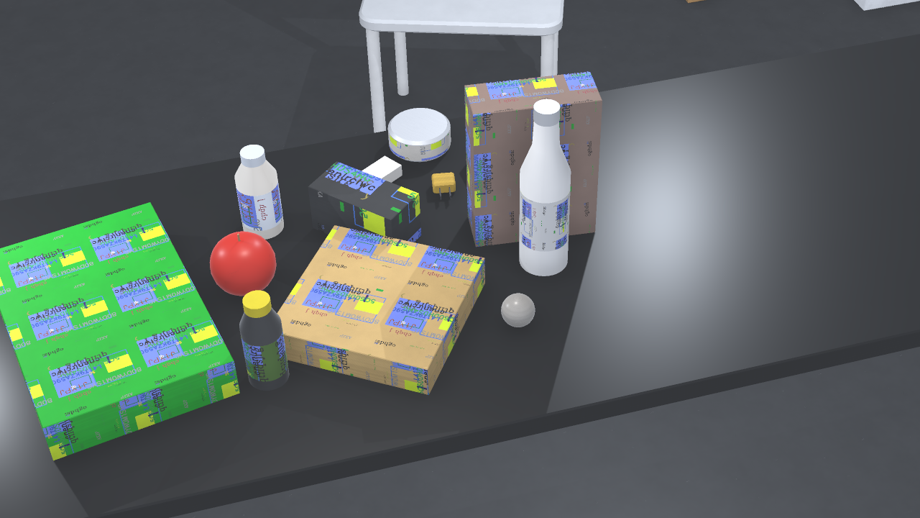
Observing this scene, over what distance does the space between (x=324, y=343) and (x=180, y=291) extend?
7.49 inches

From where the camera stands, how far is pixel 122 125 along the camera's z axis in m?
3.46

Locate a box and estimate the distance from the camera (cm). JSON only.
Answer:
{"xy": [364, 204], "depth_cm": 168.8}

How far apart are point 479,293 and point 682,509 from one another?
103.1cm

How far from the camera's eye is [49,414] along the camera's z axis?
1461 millimetres

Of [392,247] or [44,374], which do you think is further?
[392,247]

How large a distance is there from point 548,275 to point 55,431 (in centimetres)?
60.5

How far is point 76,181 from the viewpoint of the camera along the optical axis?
3.30m

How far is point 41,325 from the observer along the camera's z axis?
156.4 centimetres

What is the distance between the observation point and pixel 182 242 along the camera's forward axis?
1.75 m

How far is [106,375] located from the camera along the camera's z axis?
1.50 meters

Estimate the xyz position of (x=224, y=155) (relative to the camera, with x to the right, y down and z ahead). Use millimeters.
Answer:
(-575, -254, 3361)

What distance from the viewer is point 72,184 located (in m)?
3.29

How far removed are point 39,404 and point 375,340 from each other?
0.37m

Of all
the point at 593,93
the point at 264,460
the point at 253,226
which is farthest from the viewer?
the point at 253,226

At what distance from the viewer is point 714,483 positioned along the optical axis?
256.3 centimetres

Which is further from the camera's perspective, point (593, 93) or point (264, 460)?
point (593, 93)

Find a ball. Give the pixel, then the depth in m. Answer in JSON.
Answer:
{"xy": [517, 310], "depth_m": 1.592}

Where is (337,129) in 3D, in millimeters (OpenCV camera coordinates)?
(-305, -321, 3428)
